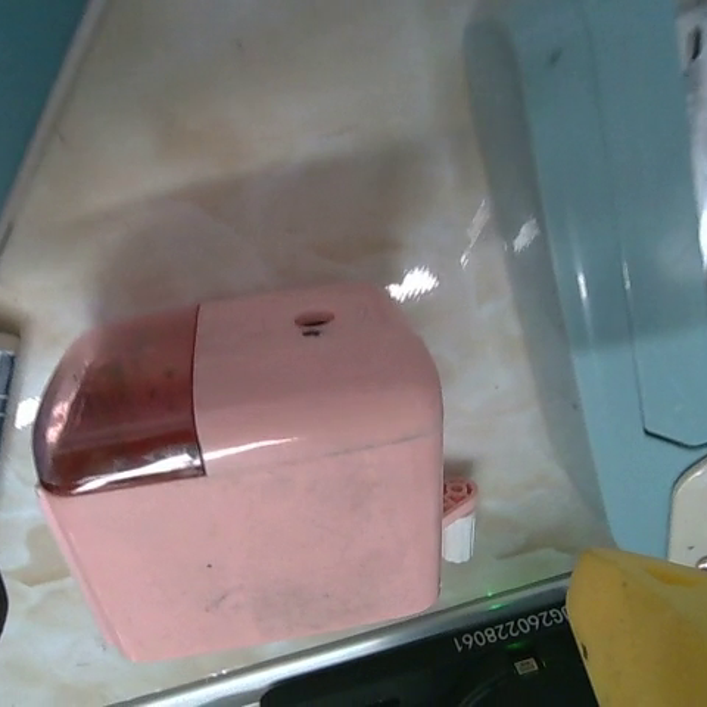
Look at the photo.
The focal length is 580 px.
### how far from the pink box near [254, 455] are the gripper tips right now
about 2.1 centimetres

